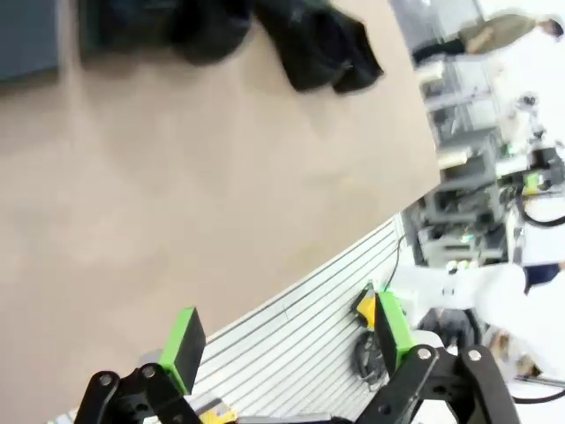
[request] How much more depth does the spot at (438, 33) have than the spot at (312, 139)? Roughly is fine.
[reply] Roughly 2.67 metres.
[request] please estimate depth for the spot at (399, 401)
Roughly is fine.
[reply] Roughly 0.07 metres.
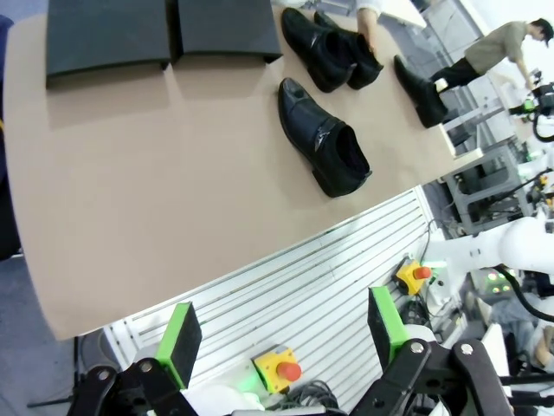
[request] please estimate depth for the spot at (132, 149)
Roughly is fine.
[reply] Roughly 0.46 metres.
